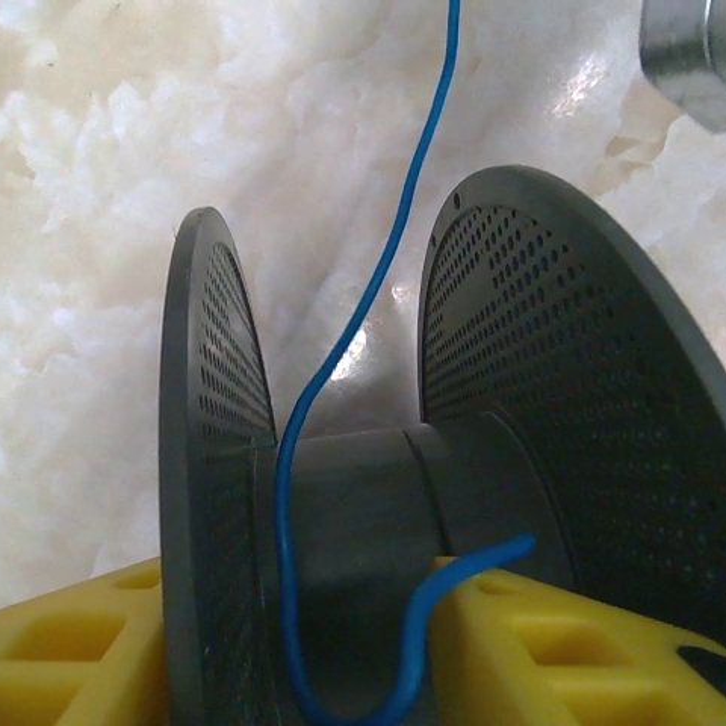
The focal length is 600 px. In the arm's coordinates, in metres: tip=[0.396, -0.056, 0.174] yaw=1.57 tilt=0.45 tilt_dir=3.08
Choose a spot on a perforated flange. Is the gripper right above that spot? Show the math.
Perforated flange: at (699, 533)
Where the gripper would land: (307, 446)
Gap right in the picture ≈ 0.052 m
Gap up in the picture ≈ 0.012 m, ignoring height (the point only appears below the landing spot because of the viewpoint)
Picture right, in the arm's axes = (cos(yaw), sin(yaw)) = (cos(1.57), sin(1.57)) = (0.001, 1.000)
Picture up, in the arm's axes = (-sin(yaw), cos(yaw)) = (-1.000, 0.001)
Move = gap right * picture right + gap up * picture up = 0.052 * (0.001, 1.000) + 0.012 * (-1.000, 0.001) = (-0.012, 0.052) m
New position = tip + move = (0.396, -0.056) + (-0.012, 0.052) = (0.384, -0.004) m
Length of the move = sqrt((-0.012)^2 + 0.052^2) = 0.053 m
Lined up (within 0.02 m)? 0.053 >= 0.02, so no
